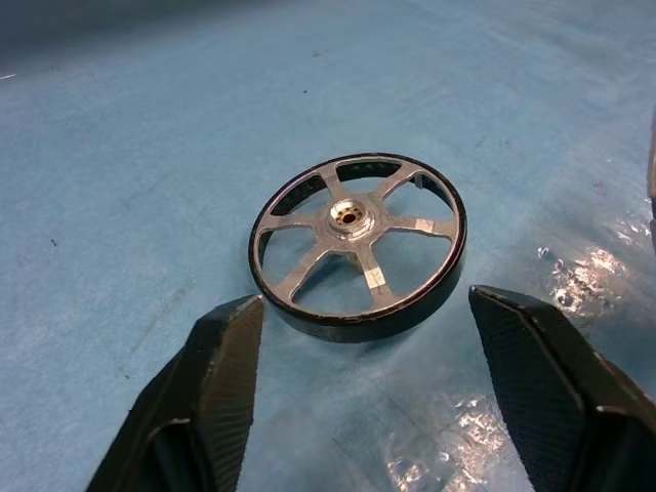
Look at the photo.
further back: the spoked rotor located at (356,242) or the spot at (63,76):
spot at (63,76)
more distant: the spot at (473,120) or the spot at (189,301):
spot at (473,120)
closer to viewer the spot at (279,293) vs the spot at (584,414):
spot at (584,414)
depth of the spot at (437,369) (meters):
0.155
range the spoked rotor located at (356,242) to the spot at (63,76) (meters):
0.244
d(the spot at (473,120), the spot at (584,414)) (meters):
0.227
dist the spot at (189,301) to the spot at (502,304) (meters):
0.132
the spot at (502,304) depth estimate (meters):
0.088
